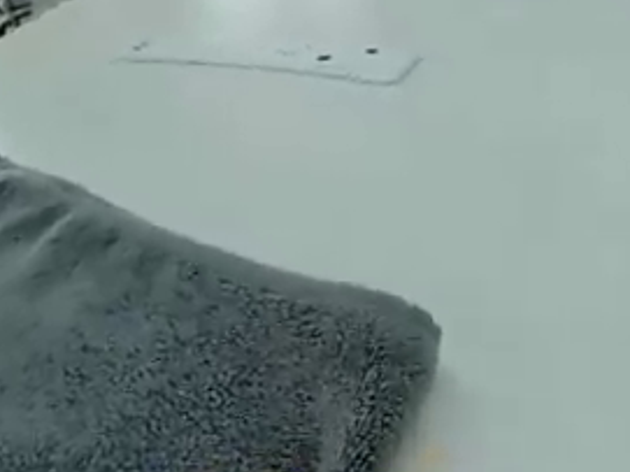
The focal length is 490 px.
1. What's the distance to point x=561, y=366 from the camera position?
About 137 mm from the camera.
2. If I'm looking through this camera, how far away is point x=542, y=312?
The camera is 153 mm from point x=542, y=312.
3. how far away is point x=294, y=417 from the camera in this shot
I'd estimate 124 mm.
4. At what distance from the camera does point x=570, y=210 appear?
188 mm or so.
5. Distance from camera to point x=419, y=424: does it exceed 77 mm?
Yes
